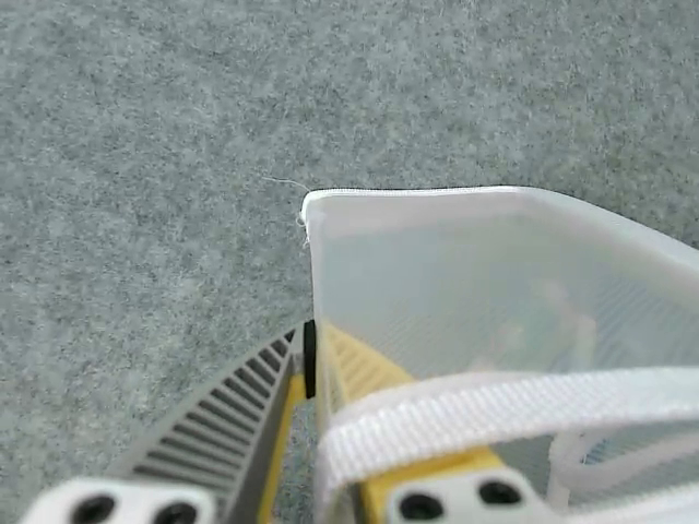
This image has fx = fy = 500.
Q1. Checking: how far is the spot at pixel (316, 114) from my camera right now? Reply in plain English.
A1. It's about 26.4 cm away.

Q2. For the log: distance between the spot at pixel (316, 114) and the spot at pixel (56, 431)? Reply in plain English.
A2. Best guess: 20.9 cm.

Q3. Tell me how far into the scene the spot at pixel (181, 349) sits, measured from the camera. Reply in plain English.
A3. Roughly 25.7 cm.

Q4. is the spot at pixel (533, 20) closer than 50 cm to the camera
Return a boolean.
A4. true

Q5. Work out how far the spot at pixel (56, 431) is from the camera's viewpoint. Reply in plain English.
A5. Depth: 25.0 cm.

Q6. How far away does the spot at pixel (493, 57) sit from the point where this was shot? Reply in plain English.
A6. About 27.7 cm from the camera.

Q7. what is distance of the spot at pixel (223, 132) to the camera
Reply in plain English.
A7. The depth is 25.7 cm.

